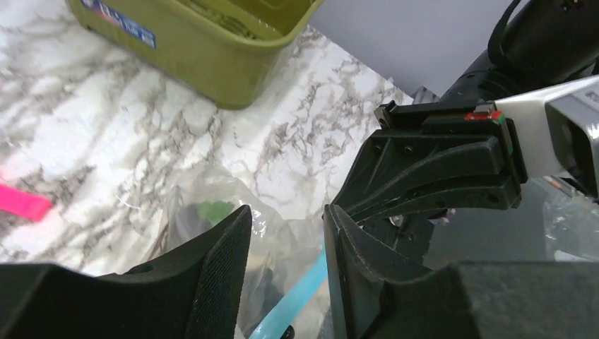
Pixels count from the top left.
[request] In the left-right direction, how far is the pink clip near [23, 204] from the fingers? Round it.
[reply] 31 cm to the left or so.
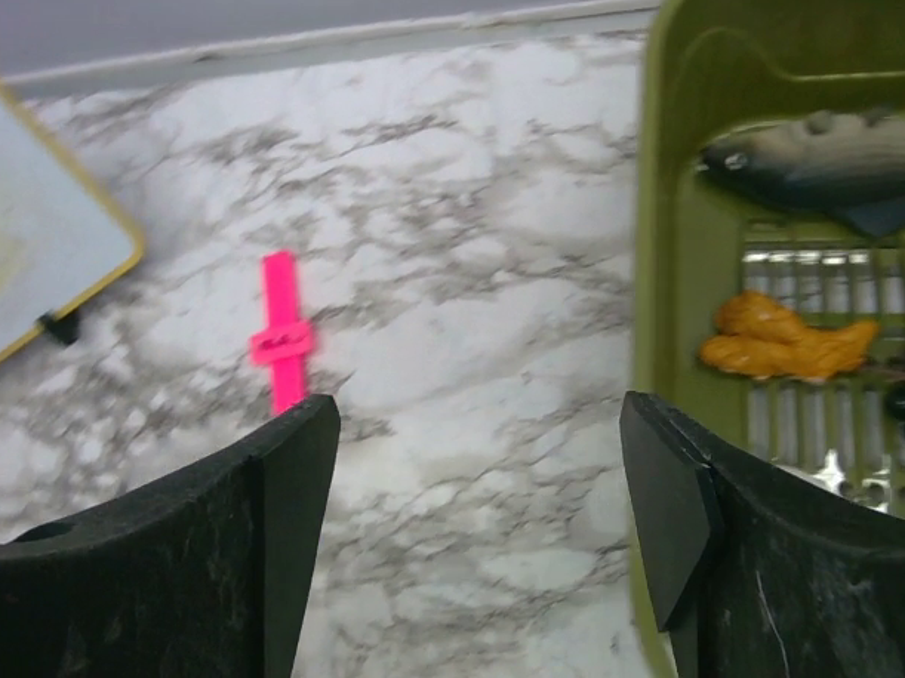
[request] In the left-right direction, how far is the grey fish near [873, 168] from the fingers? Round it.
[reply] 23 cm to the right or so.
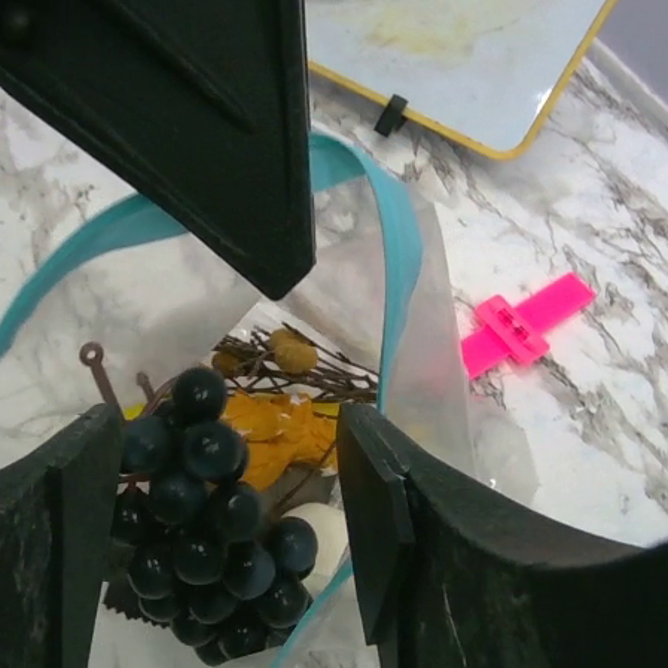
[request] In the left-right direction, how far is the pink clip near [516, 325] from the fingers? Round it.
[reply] 17 cm to the right or so.
